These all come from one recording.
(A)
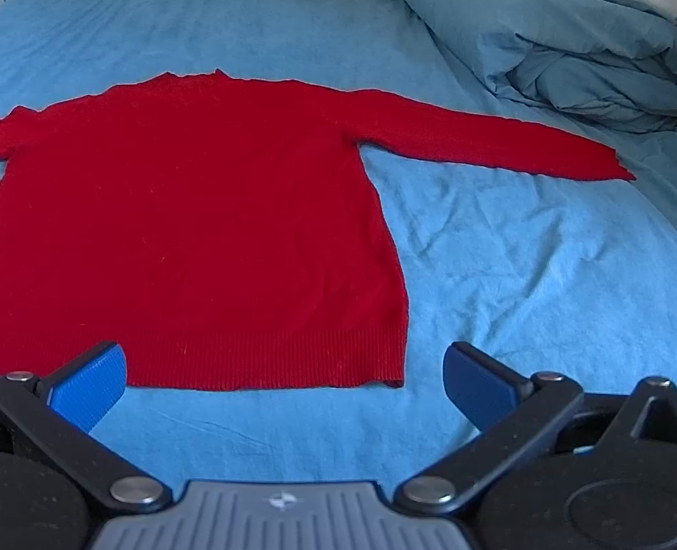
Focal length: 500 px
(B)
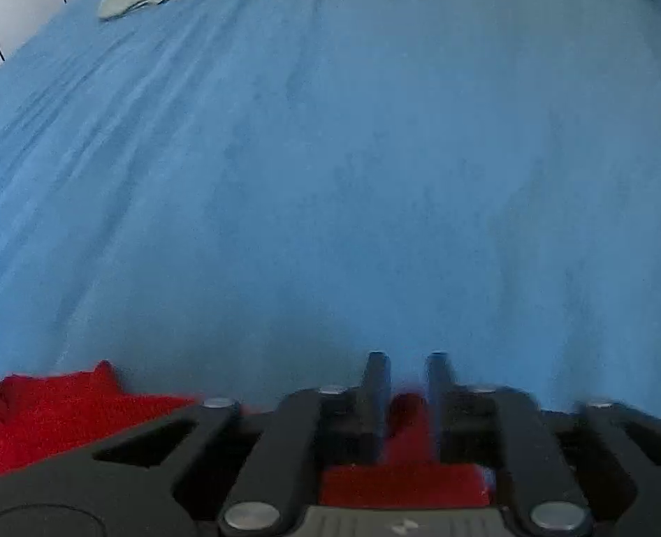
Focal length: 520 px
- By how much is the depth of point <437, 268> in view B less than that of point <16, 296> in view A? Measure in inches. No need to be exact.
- 7 inches
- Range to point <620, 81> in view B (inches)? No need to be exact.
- about 10 inches
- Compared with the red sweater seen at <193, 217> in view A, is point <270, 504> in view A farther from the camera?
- nope
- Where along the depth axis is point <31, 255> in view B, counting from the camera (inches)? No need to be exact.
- about 12 inches
